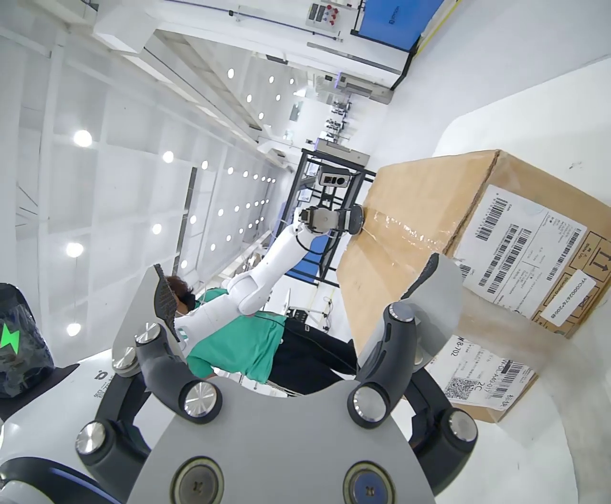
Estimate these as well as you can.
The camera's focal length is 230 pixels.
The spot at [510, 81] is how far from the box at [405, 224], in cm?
184.0
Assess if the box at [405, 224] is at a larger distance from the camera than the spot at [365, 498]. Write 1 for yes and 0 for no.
1
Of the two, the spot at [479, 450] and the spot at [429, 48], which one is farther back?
spot at [429, 48]
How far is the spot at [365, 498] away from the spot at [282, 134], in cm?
642.6
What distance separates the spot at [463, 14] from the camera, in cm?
202.2
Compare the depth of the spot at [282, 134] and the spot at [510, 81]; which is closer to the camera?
spot at [510, 81]
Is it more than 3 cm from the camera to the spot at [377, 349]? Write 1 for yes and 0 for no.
1
